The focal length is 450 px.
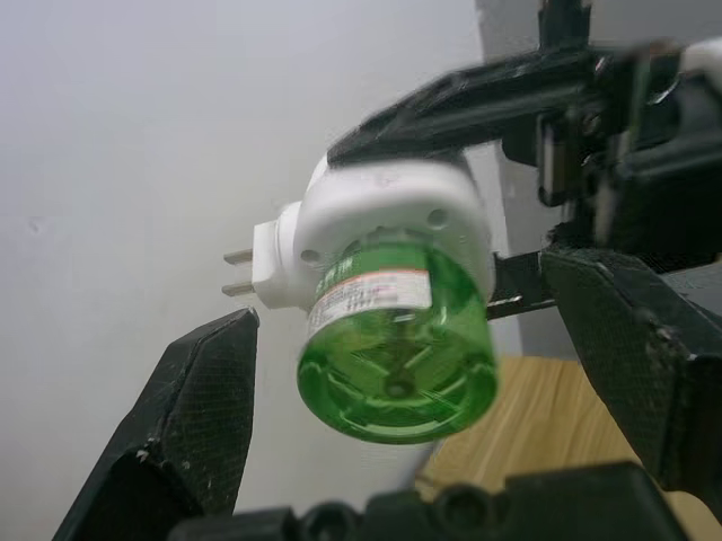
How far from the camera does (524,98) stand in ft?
0.351

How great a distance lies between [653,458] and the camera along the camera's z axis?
0.214ft

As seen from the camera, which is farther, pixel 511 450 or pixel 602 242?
pixel 511 450

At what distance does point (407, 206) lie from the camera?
98 millimetres

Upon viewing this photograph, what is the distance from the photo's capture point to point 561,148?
0.116 metres

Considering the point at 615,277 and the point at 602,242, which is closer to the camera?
the point at 615,277

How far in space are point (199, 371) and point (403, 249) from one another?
0.153ft

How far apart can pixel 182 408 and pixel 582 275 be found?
76 millimetres

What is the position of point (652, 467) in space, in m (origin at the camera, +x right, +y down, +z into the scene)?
(0.043, 0.029, 0.065)

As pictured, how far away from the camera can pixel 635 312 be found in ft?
0.230

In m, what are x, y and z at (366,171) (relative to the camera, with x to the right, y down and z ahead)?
(0.001, -0.023, 0.103)

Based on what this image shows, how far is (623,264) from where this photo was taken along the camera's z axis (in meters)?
0.084

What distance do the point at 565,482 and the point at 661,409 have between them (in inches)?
0.84

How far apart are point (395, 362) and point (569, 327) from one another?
3.6cm

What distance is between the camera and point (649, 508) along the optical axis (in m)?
0.050

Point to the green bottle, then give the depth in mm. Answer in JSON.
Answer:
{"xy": [396, 351], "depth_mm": 90}

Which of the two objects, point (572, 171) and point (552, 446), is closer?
point (572, 171)

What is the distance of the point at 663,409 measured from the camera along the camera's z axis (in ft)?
0.207
